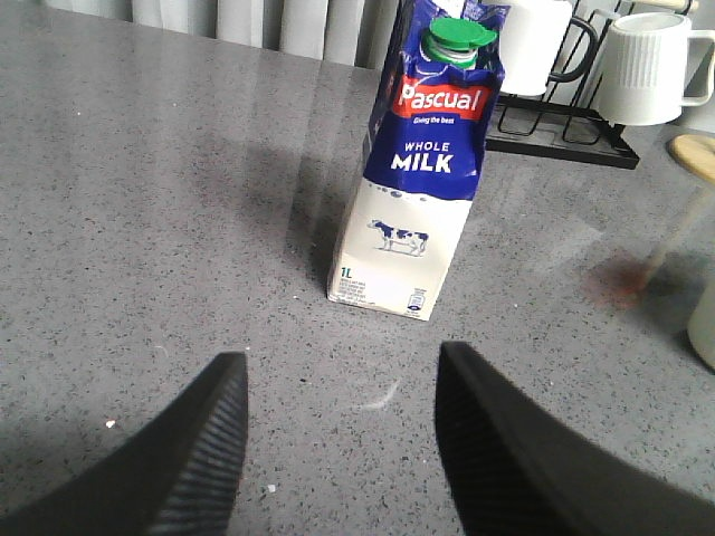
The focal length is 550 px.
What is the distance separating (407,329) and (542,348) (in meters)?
0.100

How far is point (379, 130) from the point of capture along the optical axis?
0.989ft

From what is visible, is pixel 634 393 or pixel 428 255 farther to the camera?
pixel 634 393

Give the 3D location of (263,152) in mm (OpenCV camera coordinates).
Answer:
(-91, -87, 526)

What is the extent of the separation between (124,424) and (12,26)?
55.1 centimetres

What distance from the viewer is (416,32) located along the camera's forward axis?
29.0cm

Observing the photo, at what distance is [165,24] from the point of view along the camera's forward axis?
70.7 centimetres

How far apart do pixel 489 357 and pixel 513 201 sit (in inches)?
8.67

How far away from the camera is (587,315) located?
43.3 centimetres

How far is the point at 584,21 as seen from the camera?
0.548 meters

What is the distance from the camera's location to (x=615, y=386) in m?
0.380

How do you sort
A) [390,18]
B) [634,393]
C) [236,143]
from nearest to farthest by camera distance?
[634,393] → [236,143] → [390,18]

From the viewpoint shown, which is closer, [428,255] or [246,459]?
[246,459]

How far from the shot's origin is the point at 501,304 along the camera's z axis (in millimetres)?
423

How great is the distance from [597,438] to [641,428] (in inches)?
1.43

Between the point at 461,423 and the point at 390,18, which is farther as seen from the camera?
the point at 390,18

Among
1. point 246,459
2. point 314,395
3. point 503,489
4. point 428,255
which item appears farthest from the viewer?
point 428,255

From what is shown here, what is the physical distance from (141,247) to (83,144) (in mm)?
147

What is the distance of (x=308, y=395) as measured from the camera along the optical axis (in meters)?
0.323

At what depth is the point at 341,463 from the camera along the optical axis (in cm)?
29.5

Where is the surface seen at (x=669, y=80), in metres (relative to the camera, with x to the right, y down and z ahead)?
(0.321, -0.167, 0.568)

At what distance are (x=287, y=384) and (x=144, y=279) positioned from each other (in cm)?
12.6

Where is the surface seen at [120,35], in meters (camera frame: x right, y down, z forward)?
(-0.285, -0.250, 0.663)
